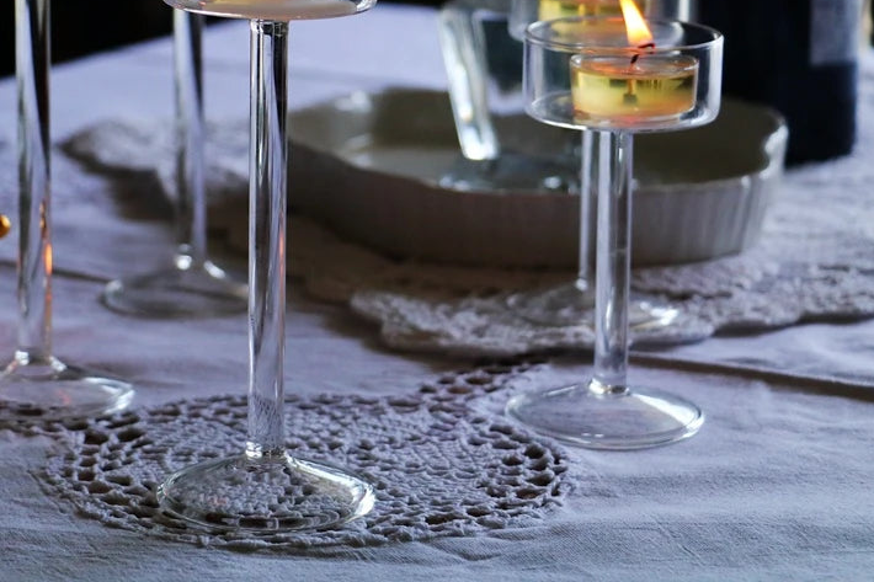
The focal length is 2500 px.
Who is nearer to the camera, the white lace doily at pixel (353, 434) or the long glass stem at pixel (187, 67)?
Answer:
the white lace doily
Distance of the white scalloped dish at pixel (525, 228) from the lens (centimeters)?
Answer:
88.7cm
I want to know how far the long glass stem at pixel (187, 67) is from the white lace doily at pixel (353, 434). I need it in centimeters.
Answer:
21.6cm
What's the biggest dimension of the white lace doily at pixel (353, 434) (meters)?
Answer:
0.155m
